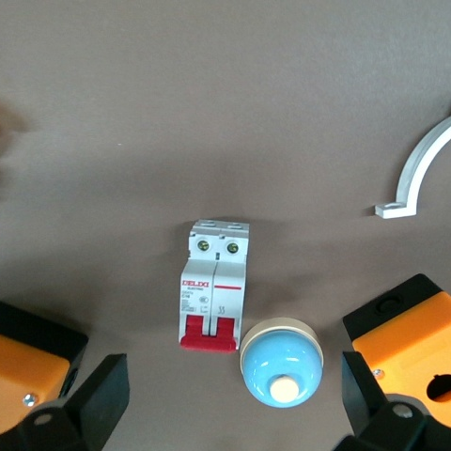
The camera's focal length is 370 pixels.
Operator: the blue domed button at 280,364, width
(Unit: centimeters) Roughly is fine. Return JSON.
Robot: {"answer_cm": 6}
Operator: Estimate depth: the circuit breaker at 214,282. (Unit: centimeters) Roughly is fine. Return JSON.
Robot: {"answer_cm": 20}
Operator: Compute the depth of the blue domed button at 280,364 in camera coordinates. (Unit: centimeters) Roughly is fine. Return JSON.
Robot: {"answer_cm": 25}
